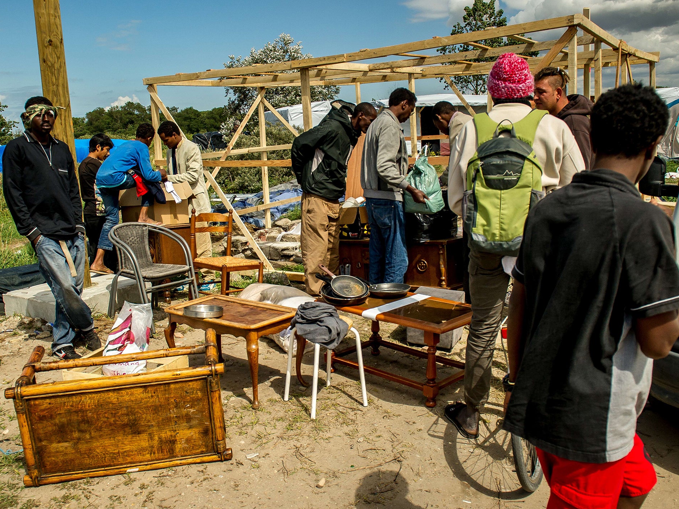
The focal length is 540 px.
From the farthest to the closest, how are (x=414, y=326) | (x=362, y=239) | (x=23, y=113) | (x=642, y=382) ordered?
(x=362, y=239) > (x=23, y=113) > (x=414, y=326) > (x=642, y=382)

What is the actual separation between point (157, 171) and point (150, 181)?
0.23 meters

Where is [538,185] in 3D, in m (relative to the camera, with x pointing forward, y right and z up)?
(2.77, 1.03, 0.36)

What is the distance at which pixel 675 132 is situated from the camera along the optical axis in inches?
717

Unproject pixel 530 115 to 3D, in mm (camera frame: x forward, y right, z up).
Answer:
(2891, 1029, 753)

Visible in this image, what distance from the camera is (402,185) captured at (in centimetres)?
515

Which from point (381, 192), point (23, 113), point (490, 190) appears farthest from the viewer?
point (381, 192)

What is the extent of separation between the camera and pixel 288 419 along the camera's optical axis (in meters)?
3.67

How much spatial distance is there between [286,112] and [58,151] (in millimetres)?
18504

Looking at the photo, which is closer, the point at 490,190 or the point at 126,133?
the point at 490,190

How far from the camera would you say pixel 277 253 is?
8.67m

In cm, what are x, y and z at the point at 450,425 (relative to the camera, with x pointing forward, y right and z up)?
(344, 71, -110)

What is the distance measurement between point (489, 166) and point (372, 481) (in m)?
1.80

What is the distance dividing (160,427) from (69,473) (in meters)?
0.54

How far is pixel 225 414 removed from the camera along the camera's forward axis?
3.77 m

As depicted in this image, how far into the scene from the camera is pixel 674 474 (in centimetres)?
285

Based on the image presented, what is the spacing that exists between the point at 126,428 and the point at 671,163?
20074 mm

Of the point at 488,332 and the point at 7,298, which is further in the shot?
the point at 7,298

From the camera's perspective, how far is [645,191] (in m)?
3.20

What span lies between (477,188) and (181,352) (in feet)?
6.59

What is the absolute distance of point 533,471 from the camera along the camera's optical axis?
9.07ft

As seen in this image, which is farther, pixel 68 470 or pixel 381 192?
pixel 381 192

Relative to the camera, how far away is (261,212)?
11.2m
